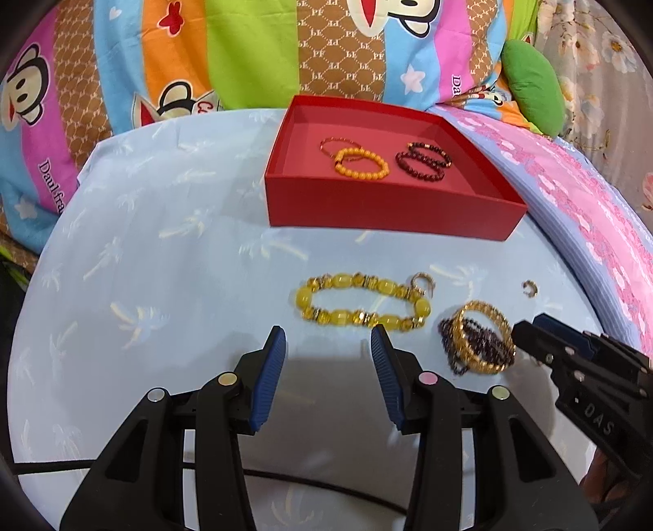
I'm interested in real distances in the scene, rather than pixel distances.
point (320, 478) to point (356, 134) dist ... 38.2 centimetres
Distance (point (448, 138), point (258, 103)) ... 30.2 centimetres
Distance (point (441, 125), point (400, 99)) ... 9.3 centimetres
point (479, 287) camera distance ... 17.9 centimetres
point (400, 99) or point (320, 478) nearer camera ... Point (320, 478)
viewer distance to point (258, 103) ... 33.2 centimetres
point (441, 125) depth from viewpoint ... 32.9 centimetres
